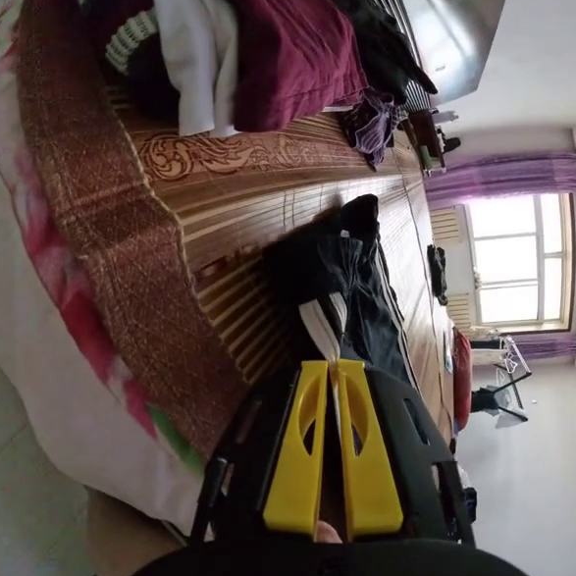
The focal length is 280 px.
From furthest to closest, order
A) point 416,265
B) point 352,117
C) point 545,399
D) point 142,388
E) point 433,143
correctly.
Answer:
point 545,399 > point 433,143 > point 416,265 > point 352,117 > point 142,388

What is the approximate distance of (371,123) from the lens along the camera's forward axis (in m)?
0.83

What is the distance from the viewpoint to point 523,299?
531.7 centimetres

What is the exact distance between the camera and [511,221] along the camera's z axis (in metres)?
4.92

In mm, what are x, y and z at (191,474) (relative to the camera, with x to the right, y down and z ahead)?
(-126, 214, 275)

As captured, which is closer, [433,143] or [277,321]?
[277,321]

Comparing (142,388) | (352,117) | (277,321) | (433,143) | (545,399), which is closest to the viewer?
(142,388)

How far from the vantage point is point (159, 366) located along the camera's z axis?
9.99 inches

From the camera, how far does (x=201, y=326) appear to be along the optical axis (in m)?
0.31

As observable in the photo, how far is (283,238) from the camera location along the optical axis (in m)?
0.46

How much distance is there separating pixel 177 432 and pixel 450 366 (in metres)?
2.81

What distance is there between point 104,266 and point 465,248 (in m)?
6.97

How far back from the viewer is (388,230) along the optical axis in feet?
3.60

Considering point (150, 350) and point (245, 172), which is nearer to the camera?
point (150, 350)

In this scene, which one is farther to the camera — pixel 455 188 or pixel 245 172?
pixel 455 188

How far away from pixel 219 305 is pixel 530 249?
723.7cm

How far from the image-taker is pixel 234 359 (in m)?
0.33

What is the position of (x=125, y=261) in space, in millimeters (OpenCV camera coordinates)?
(-143, -30, 229)

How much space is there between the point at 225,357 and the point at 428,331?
5.311 ft

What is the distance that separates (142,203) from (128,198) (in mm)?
16

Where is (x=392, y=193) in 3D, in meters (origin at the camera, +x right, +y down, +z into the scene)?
(0.478, -0.468, 1.254)

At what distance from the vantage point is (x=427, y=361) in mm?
1475

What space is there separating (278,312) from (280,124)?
255 mm
